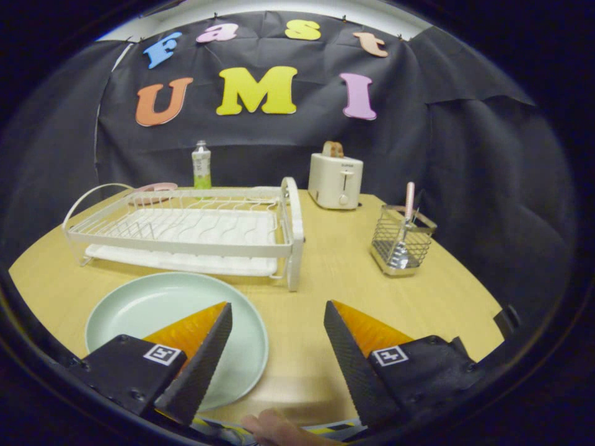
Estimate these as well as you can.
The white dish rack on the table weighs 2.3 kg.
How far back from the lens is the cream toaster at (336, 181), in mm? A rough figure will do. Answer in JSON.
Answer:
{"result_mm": 549}
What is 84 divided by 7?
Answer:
Twelve
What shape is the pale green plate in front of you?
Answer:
The pale green plate is round.
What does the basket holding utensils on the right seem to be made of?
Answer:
Metal wire
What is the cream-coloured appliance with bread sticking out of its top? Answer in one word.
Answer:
Toaster
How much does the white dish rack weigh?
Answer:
The white dish rack weighs 2.3 kg.
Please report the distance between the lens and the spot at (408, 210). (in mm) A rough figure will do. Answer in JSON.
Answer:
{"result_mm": 301}
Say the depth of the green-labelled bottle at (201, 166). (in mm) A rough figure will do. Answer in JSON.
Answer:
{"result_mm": 556}
